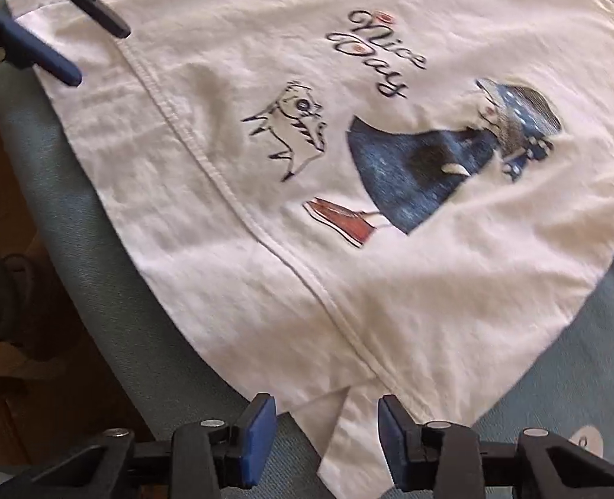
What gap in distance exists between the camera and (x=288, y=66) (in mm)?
252

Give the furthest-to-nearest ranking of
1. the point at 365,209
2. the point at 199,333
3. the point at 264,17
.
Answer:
the point at 264,17, the point at 365,209, the point at 199,333

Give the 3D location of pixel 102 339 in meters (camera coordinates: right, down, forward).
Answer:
(-0.104, 0.042, 0.203)

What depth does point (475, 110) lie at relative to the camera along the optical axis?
0.259 metres

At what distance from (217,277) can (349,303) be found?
0.066 metres

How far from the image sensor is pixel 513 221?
0.238 m

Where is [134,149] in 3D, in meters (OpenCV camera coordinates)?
(-0.097, -0.058, 0.231)

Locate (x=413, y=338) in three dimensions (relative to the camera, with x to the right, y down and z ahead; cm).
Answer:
(5.3, 4.4, 21.4)

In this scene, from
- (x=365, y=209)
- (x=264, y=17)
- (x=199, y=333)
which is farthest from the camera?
(x=264, y=17)

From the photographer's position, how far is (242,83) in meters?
0.245

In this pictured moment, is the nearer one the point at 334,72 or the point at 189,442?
the point at 189,442

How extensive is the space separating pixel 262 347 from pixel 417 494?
0.110 meters

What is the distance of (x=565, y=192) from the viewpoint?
24.9 cm

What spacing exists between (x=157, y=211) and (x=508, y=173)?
0.665 ft

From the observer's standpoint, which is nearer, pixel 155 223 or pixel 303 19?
pixel 155 223

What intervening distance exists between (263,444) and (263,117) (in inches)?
7.14

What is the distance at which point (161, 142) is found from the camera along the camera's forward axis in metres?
0.233

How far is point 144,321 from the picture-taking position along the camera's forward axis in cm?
20.6

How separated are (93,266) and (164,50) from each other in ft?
0.461

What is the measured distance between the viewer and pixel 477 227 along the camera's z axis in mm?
234

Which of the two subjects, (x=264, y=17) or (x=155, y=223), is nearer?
(x=155, y=223)

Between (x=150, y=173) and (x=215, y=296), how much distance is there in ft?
0.255

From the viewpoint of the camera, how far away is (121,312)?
0.677 feet
